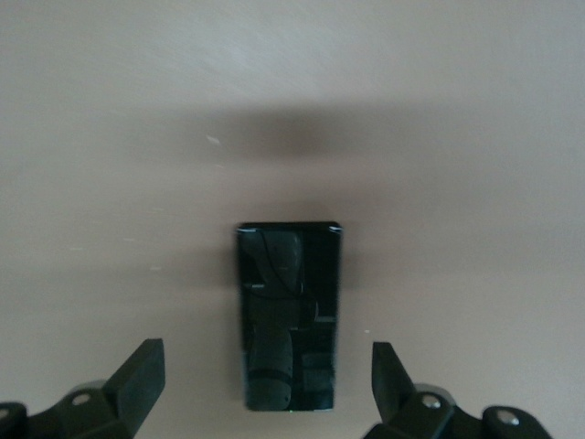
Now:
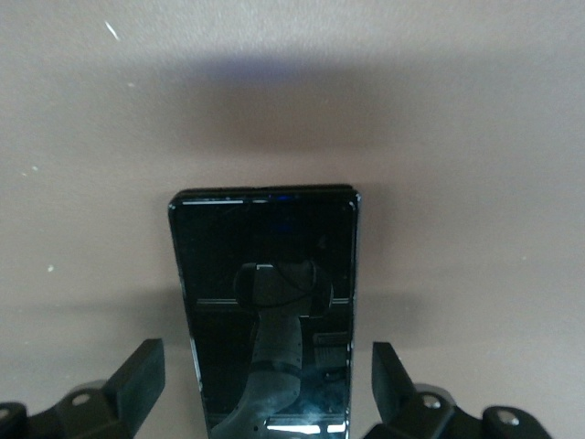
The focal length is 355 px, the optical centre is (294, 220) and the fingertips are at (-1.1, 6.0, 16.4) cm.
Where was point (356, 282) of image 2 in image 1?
[338, 296]
